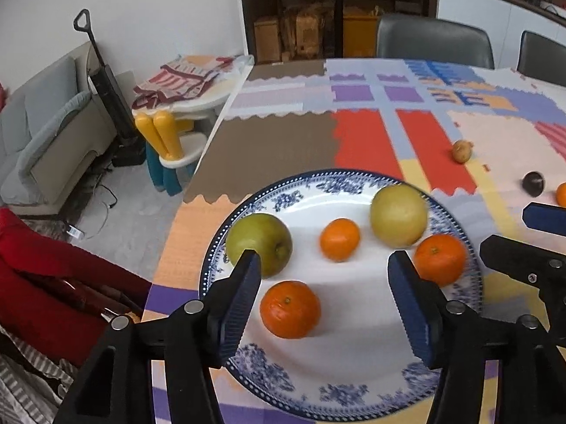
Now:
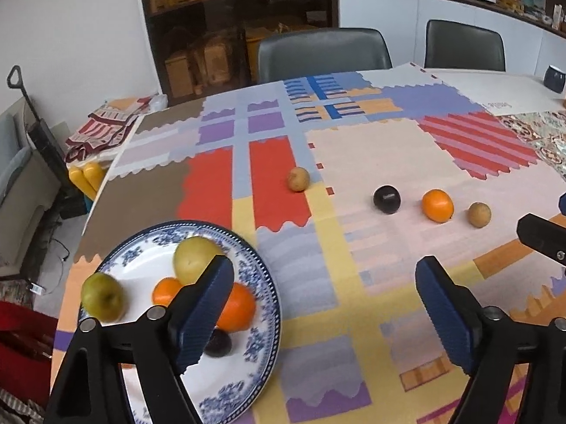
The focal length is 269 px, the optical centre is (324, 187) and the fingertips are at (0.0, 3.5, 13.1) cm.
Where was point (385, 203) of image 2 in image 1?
[532, 186]
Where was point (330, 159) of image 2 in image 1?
[476, 140]
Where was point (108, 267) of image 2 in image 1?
[253, 210]
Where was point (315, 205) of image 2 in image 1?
[477, 178]
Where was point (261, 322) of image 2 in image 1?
[463, 277]
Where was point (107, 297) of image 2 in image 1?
[276, 246]
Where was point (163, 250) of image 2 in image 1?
[331, 198]
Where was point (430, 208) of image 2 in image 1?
[563, 198]
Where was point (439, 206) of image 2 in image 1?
out of view
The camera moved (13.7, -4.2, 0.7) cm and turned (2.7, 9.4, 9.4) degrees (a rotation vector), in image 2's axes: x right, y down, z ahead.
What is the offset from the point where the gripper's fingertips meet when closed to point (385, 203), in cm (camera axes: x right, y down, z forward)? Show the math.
In image 1: (532, 186)
Lens distortion: too large to triangulate
Depth ≈ 27.1 cm
Right of the camera ≈ 6.3 cm
Down from the camera ≈ 1.6 cm
Offset = (right, down, depth) − fingertips = (6.3, 1.6, 27.1) − (0.0, 3.5, 13.1) = (6.3, -1.9, 14.0) cm
Between the fingers? no
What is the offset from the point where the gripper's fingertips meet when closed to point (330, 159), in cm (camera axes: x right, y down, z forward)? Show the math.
In image 1: (476, 140)
Lens distortion: too large to triangulate
Depth ≈ 35.5 cm
Right of the camera = (x − centre x) × depth ÷ focal length = (330 − 324) × 35.5 ÷ 269 = 0.8 cm
Down from the camera = (y − centre y) × depth ÷ focal length = (159 − 187) × 35.5 ÷ 269 = -3.7 cm
Offset = (right, down, depth) − fingertips = (0.8, -3.7, 35.5) − (0.0, 3.5, 13.1) = (0.8, -7.2, 22.4) cm
Between the fingers? no
